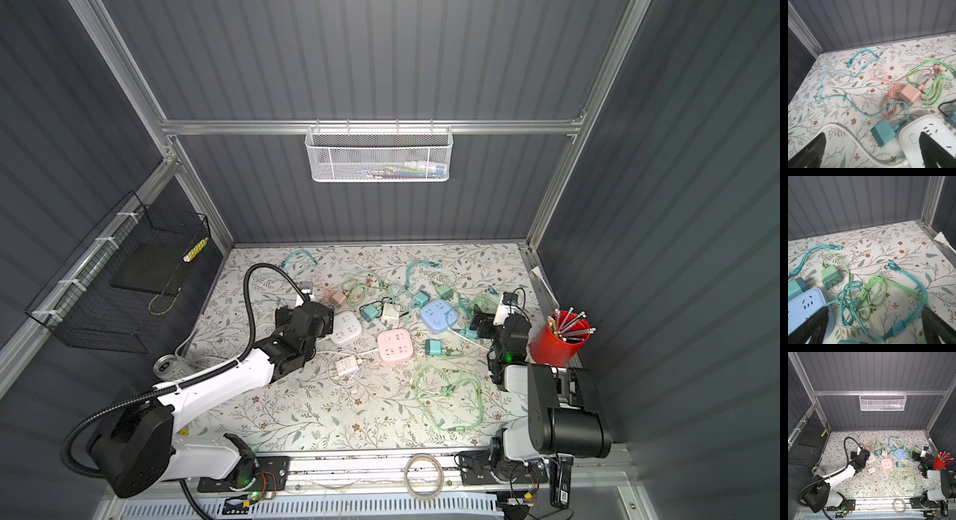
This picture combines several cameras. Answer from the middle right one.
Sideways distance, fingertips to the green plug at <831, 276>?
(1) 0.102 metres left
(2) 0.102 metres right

1

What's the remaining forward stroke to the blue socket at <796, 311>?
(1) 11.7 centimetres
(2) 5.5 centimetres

2

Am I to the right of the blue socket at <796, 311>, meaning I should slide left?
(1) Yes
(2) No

1

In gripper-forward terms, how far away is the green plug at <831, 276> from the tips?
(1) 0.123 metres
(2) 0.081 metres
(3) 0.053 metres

1

